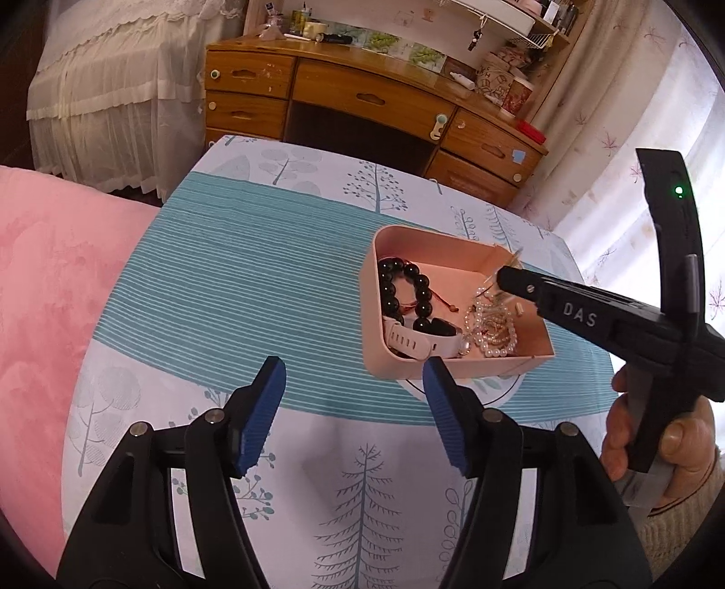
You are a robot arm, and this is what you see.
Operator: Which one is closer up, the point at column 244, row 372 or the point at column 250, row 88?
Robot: the point at column 244, row 372
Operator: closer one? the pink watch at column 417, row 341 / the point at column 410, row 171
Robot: the pink watch at column 417, row 341
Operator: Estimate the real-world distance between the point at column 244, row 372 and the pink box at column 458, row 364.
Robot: roughly 15.5 cm
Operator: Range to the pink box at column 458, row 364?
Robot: roughly 18.8 cm
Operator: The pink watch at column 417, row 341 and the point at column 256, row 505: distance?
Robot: roughly 15.5 cm
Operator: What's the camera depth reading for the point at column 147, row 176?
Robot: roughly 89.7 cm
